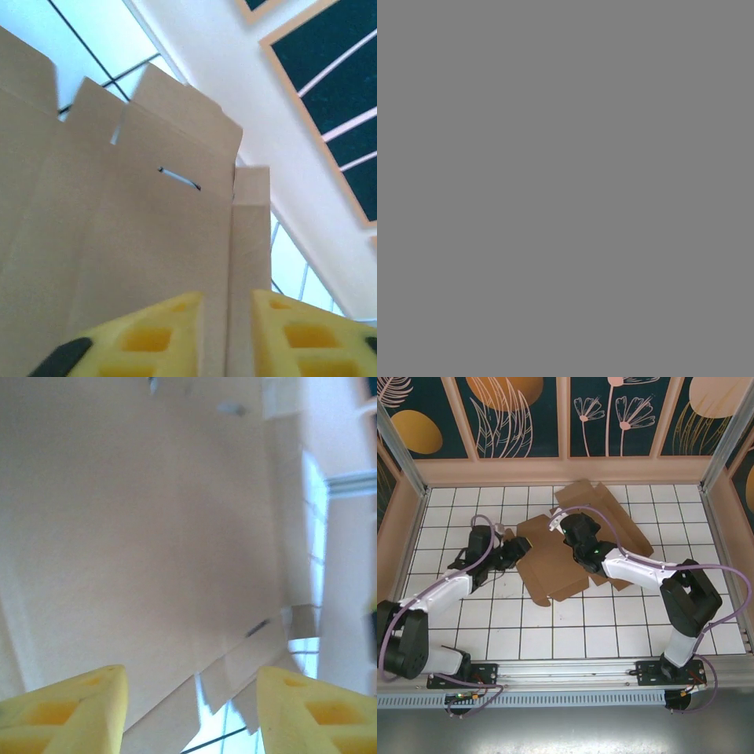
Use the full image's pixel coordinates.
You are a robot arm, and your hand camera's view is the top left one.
From the jaws, how far left or right is the creased cardboard strip @ column 249, row 234? I need it in mm.
=> 30 right
In gripper-forward terms, how far away is the creased cardboard strip @ column 249, row 234 from the tips? I need it in mm. Just the number.
=> 237
